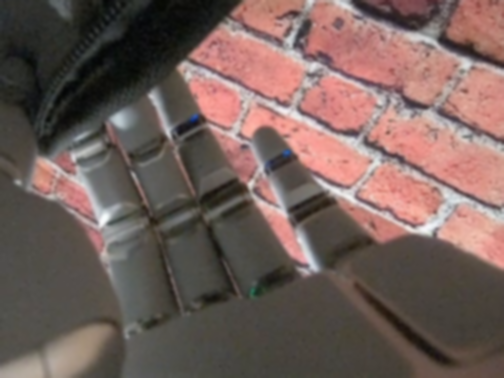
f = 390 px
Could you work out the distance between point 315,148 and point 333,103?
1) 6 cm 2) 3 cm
1
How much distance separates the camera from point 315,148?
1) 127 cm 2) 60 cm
2
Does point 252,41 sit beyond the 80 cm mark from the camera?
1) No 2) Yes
1
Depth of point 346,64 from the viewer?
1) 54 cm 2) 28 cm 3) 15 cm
1
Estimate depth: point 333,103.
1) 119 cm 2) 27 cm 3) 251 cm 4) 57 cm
4
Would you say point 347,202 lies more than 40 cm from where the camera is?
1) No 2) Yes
2
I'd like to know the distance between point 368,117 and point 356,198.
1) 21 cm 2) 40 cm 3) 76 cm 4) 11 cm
4
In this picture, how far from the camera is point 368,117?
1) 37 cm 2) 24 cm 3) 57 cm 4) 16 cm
3
